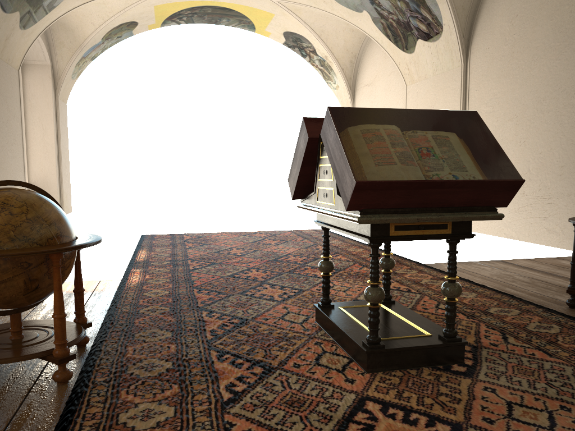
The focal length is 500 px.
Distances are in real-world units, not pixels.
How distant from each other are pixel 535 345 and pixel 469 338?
525mm

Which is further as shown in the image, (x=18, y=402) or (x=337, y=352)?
(x=337, y=352)

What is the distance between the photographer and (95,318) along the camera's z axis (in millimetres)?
5141

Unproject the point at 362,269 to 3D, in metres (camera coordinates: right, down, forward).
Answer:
(1.14, 0.67, 7.55)

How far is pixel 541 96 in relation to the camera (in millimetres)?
10083

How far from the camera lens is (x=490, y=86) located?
11.7 meters

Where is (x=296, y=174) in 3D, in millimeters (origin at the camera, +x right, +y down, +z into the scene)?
(86, -471, 4623)

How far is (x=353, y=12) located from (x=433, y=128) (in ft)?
42.3

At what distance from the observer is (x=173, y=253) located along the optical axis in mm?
9172

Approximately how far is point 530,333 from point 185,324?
3.21m

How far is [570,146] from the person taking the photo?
9.40 metres

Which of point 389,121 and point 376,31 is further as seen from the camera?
point 376,31

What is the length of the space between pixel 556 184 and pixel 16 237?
959 centimetres

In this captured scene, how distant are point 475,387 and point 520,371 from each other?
19.2 inches

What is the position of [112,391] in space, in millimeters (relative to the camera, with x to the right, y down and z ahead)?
(-1179, 1116, 3346)

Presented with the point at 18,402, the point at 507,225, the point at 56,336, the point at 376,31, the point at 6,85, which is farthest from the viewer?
the point at 376,31

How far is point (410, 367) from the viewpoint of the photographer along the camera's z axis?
3.71 meters

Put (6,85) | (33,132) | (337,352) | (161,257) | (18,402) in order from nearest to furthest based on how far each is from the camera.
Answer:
(18,402)
(337,352)
(161,257)
(6,85)
(33,132)

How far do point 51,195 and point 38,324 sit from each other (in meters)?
14.9

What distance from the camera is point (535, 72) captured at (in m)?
10.2

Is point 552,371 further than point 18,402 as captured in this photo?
Yes

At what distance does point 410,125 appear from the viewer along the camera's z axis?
368 cm

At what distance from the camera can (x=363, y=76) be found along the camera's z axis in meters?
19.1
